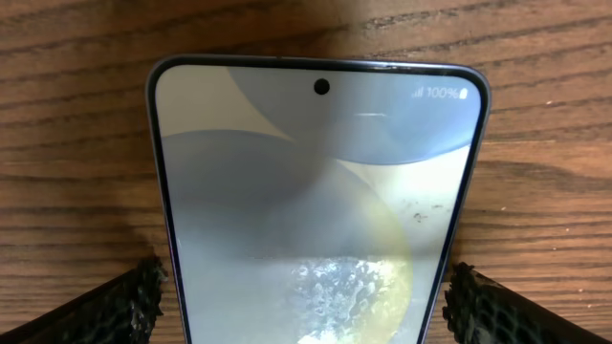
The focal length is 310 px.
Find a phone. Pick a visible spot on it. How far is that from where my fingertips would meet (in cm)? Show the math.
Where the fingertips would meet: pixel (303, 282), depth ~ 9.5 cm
Phone: pixel (316, 149), depth ~ 7.8 cm
Forward = object depth - fingertip depth = 7.8 - 9.5 = -1.7 cm
Right of the fingertips ~ 0.3 cm
Down from the fingertips ~ -4.0 cm
Total distance = sqrt(forward**2 + right**2 + down**2) = sqrt((-1.7)**2 + 0.3**2 + (-4.0)**2) = 4.4 cm
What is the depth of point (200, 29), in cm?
6.8
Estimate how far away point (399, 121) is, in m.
0.075
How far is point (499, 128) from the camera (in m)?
0.080
